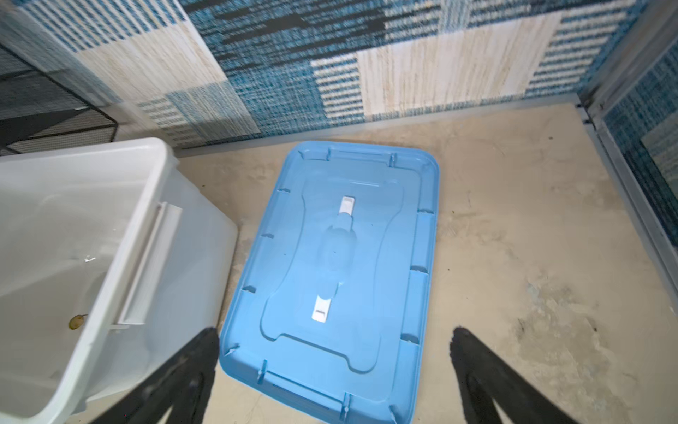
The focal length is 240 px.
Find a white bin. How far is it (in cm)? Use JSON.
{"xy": [83, 249], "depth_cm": 40.9}
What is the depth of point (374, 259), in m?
0.317
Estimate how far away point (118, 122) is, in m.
0.475
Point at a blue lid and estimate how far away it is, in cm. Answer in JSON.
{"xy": [321, 340], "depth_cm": 29.3}
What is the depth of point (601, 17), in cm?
29.2
